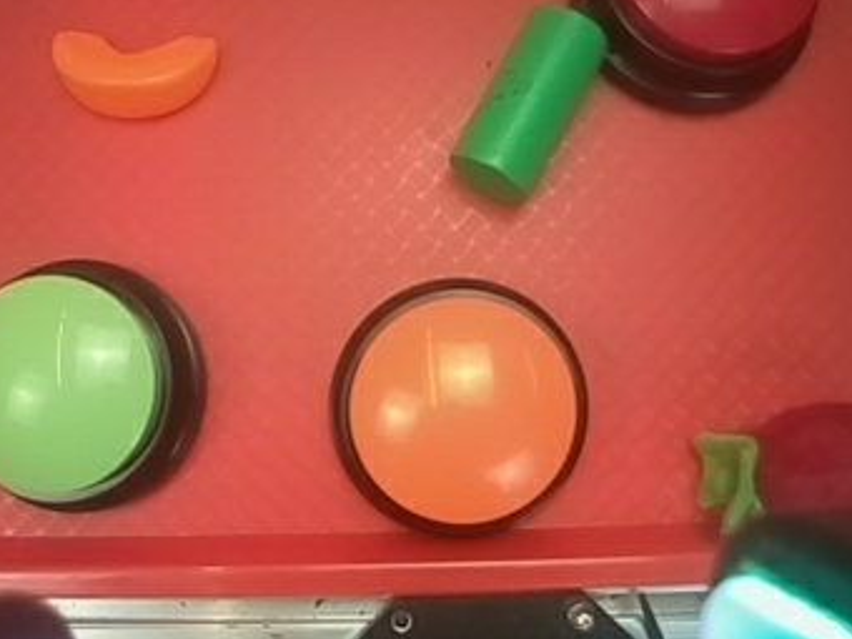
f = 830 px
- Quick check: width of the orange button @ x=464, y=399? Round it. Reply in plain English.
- I'd say 8 cm.
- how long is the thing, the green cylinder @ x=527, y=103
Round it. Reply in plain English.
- 7 cm.
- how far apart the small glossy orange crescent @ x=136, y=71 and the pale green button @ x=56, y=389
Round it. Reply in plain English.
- They're about 12 cm apart.
